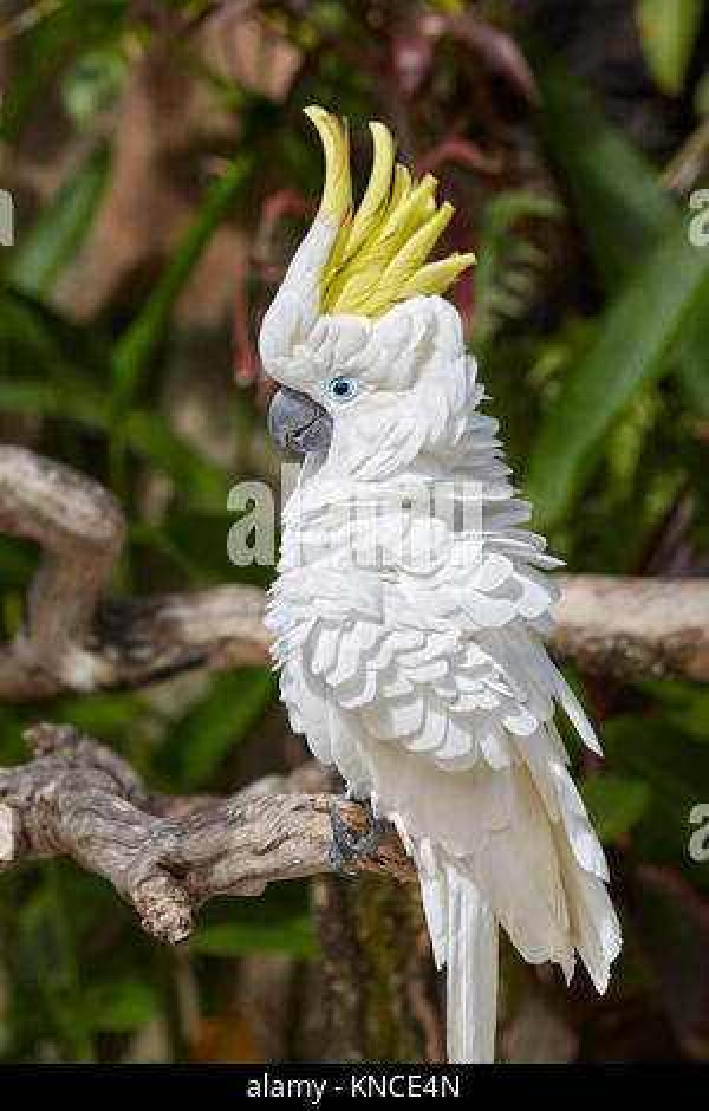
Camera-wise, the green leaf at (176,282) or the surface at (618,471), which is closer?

green leaf at (176,282)

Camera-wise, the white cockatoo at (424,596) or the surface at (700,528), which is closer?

white cockatoo at (424,596)

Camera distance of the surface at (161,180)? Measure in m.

1.908

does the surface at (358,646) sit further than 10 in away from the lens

yes

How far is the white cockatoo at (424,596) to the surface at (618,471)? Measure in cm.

89.7

